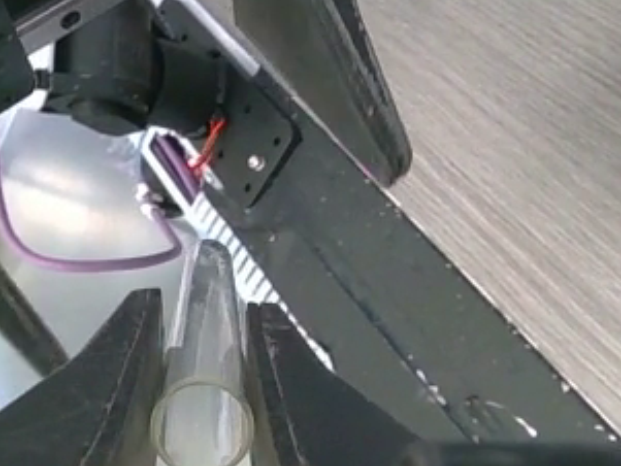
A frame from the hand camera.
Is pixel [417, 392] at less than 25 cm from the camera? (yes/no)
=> no
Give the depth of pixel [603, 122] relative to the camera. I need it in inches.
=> about 16.0 in
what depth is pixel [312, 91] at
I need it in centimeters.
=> about 21.1 cm
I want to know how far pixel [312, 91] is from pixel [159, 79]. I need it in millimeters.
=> about 346 mm
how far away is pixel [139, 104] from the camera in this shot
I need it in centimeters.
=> about 51.1 cm
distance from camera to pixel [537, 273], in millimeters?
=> about 424 mm
